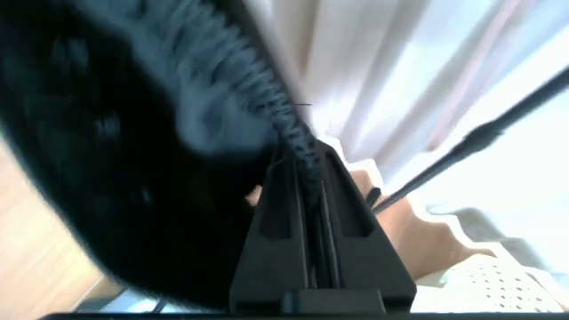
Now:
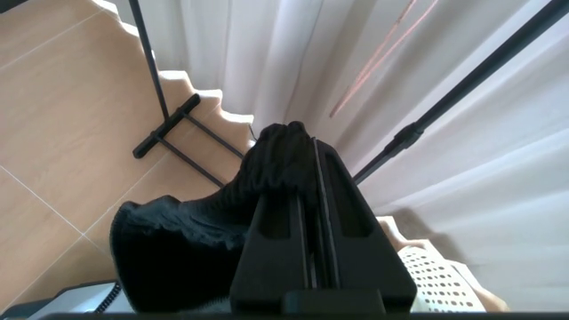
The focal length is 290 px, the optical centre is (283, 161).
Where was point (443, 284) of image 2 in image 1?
[519, 297]
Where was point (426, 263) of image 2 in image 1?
[497, 273]
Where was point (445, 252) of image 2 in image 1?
[522, 259]
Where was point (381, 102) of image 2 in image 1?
[441, 94]
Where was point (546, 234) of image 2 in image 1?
out of view
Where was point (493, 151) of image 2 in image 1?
out of view
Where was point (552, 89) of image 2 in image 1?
out of view
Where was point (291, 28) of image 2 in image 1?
[336, 21]
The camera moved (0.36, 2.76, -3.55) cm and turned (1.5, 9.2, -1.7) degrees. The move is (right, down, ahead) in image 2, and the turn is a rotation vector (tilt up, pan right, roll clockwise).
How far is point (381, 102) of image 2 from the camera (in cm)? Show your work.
Match in image 1: (441, 94)
Lens distortion: small
With the camera's turn undone = (441, 94) rotated by (-1.5, -9.2, 1.7) degrees = (386, 110)
Disparity in y = 110 - 102 = 8 px, too small to triangulate
Estimated depth: about 84.3 cm
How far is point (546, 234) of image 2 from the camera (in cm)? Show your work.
Match in image 1: out of view, so can't triangulate
Estimated depth: about 82.2 cm
